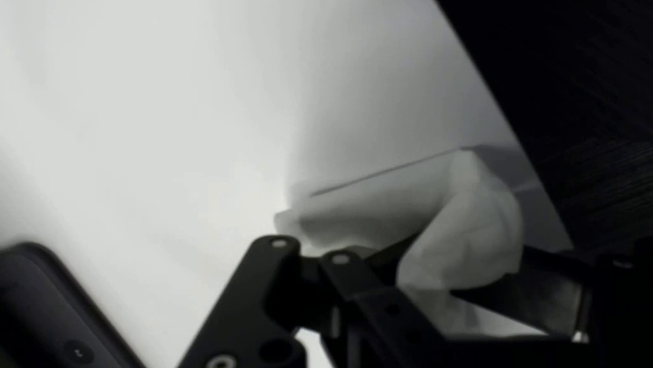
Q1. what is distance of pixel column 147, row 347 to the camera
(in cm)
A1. 20.6 centimeters.

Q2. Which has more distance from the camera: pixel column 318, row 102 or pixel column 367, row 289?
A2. Pixel column 318, row 102 is further.

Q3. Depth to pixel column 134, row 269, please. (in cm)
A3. It's about 18.8 centimeters away.

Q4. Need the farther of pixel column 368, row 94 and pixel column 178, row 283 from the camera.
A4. Pixel column 178, row 283 is deeper.

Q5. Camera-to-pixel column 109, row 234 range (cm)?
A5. Pixel column 109, row 234 sits about 18.2 centimeters away.

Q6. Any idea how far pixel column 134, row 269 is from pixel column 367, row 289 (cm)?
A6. Just about 11.8 centimeters.

